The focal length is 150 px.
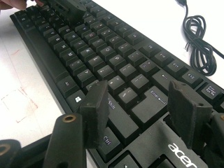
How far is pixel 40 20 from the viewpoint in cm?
23.9

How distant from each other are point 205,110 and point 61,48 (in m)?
0.173

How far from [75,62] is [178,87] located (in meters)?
0.120

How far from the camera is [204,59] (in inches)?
6.74

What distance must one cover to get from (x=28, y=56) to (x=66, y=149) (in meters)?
0.203

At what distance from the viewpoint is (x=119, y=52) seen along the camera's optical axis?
177 mm

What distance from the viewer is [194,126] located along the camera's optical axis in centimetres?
6.9

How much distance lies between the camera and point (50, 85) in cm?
16.7

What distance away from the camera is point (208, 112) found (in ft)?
0.218

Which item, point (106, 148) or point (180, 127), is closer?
point (180, 127)

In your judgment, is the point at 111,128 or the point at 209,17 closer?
the point at 111,128

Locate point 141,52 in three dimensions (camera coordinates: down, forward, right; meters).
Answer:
(-0.037, 0.175, 0.034)

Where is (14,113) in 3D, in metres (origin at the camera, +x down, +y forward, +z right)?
(0.030, 0.168, -0.102)

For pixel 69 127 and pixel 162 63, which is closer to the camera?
pixel 69 127

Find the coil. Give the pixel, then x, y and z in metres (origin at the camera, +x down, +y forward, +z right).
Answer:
(201, 49), at (-0.042, 0.175, 0.108)

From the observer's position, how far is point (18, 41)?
0.245 m

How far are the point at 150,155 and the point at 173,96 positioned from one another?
5.1 centimetres

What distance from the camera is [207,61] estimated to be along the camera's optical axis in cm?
15.6
